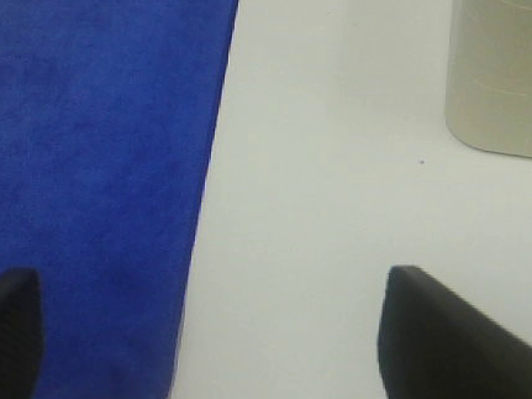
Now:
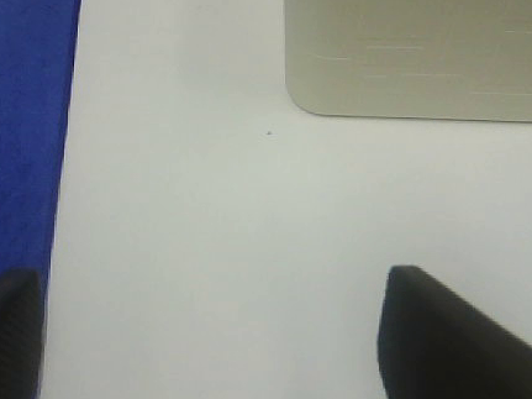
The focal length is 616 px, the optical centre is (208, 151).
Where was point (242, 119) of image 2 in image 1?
[393, 143]
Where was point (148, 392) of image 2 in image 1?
out of view
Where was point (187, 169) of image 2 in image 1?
[331, 187]
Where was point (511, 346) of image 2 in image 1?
on the gripper
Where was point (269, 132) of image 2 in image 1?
[421, 160]
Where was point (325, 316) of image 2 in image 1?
hidden
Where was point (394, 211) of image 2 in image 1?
out of view
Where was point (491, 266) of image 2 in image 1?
out of view
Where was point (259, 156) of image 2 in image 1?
[409, 183]
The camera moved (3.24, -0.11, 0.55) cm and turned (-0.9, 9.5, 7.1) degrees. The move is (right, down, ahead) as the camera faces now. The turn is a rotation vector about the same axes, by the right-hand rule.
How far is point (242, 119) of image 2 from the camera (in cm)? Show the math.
In image 1: (393, 143)
Lens distortion: small
With the camera's turn undone = (393, 143) rotated by (0.9, -9.5, -7.1) degrees = (283, 118)
Disparity in x = 283 - 242 = 41 px
Pixels from centre = 283 - 208 = 75 px
Depth = (focal length * move right - pixels from centre * move ahead) / disparity = (616 * 3.24 - 75 * 0.55) / 41 = (1995.84 - 41.25) / 41 = 1954.59 / 41 = 47.7 cm
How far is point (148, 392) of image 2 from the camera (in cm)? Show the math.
In image 1: out of view, so can't triangulate
Depth by eye: about 35.4 cm
